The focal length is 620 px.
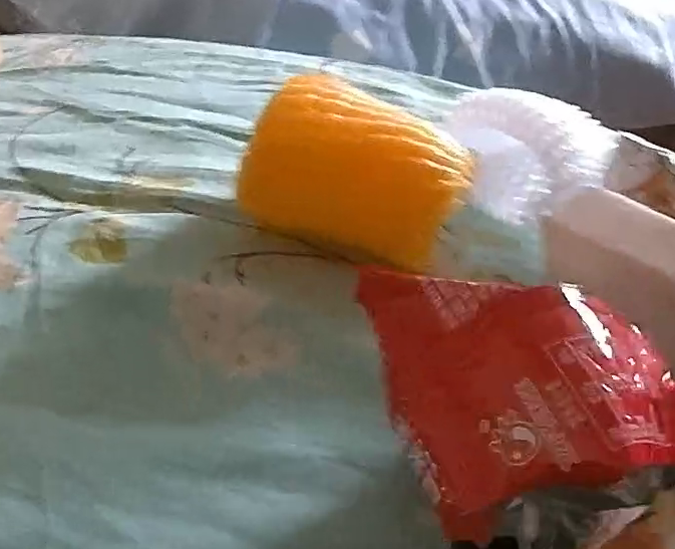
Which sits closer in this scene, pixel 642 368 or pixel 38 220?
pixel 642 368

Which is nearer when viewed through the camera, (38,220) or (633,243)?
(633,243)

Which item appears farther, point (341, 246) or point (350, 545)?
point (341, 246)

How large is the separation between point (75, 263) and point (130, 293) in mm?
28

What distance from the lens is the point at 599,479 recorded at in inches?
3.50

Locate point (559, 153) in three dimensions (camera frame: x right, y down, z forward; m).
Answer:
(0.082, -0.049, 0.224)

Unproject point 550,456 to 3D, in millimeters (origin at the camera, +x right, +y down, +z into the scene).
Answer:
(33, 28, 91)

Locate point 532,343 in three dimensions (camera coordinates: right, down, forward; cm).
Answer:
(3.4, 1.2, 10.6)

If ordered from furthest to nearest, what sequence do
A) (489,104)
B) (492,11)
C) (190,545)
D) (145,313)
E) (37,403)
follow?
(492,11), (489,104), (145,313), (37,403), (190,545)

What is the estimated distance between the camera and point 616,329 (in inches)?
4.35

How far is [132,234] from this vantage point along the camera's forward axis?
0.727ft

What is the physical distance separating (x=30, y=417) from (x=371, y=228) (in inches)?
4.85

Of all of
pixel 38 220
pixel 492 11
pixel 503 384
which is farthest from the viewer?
pixel 492 11

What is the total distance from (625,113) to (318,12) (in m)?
0.602

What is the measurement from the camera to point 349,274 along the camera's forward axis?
219mm

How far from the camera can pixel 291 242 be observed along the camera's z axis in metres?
0.229

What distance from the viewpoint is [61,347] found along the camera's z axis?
0.573 ft

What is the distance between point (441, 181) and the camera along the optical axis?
0.201 m

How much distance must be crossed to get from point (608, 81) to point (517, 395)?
80.0 cm

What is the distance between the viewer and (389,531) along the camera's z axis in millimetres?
141

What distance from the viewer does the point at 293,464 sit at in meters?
0.154

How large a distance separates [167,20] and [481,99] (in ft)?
1.115

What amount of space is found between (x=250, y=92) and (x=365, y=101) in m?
0.145
